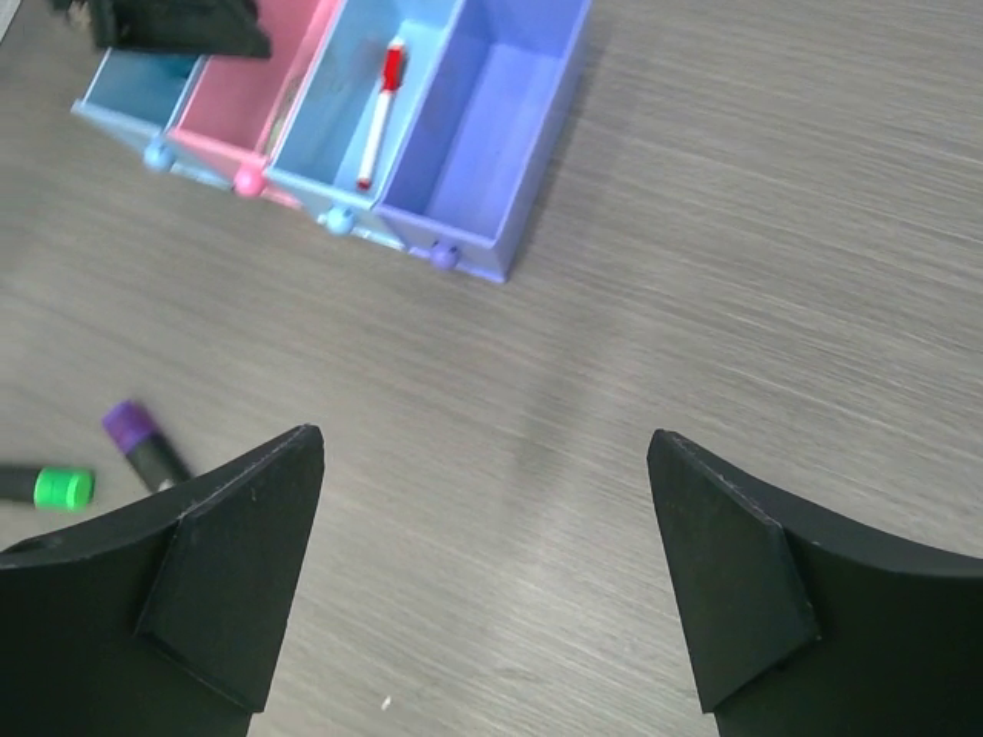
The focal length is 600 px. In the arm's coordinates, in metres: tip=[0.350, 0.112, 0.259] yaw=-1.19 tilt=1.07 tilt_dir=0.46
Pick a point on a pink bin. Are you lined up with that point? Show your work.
Pink bin: pixel (240, 103)
Where the gripper would land if lowered vertically: (545, 467)
Error right in the picture ≈ -0.205 m
Error up in the picture ≈ 0.249 m
Picture right, in the arm's axes = (cos(yaw), sin(yaw)) = (cos(-1.19), sin(-1.19)) = (0.372, -0.928)
Picture up, in the arm's axes = (-sin(yaw), cos(yaw)) = (0.928, 0.372)
Move = error right · picture right + error up · picture up = -0.205 · (0.372, -0.928) + 0.249 · (0.928, 0.372) = (0.155, 0.283) m
Target = tip + move = (0.350, 0.112) + (0.155, 0.283) = (0.505, 0.395) m
Length of the move = √(0.155² + 0.283²) = 0.323 m
Lined up (within 0.02 m)? 0.323 ≥ 0.02, so no
